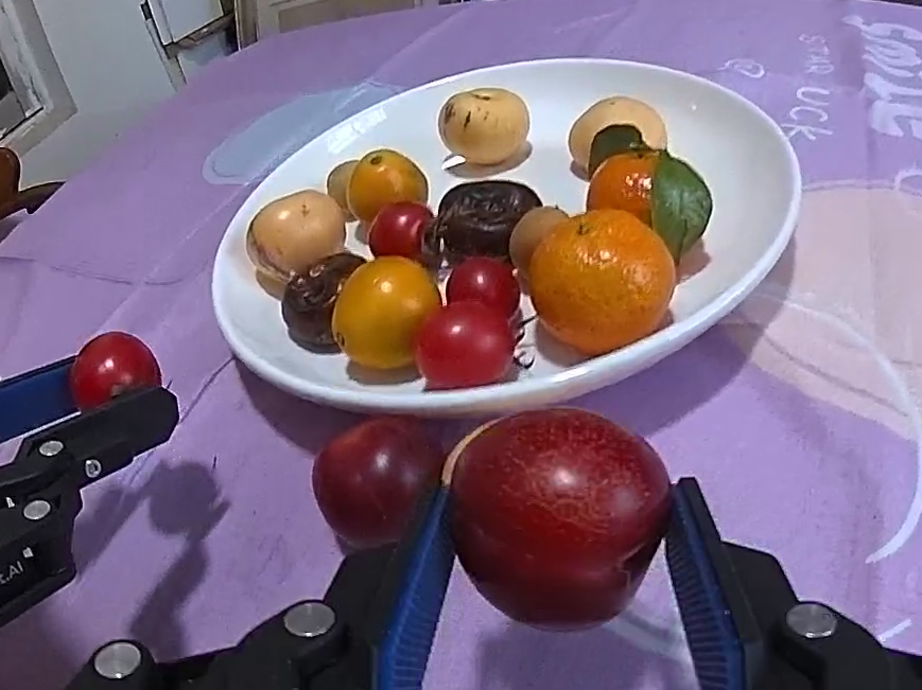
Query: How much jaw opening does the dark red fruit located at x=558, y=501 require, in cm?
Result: 3.7 cm
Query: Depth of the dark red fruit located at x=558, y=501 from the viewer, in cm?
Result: 10.1 cm
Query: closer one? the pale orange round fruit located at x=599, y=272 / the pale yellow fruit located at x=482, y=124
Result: The pale orange round fruit
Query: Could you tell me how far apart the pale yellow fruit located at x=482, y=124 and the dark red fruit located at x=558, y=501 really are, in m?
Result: 0.246 m
